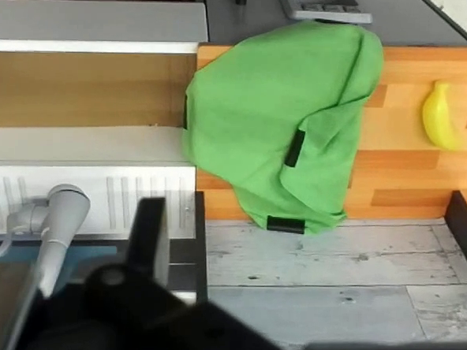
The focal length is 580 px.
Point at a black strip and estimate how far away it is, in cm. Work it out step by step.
Location: (297, 135)
Endpoints: (288, 166), (301, 130)
Span in pixels = sqrt((301 - 288)**2 + (166 - 130)**2) = 38 px
True span ~ 4.8 cm
Distance from the camera = focal length * true span / span in pixels = 580 * 4.8 / 38 = 73.3 cm
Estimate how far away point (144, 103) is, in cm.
80.2
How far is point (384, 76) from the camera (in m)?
0.68
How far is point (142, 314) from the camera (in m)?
0.10
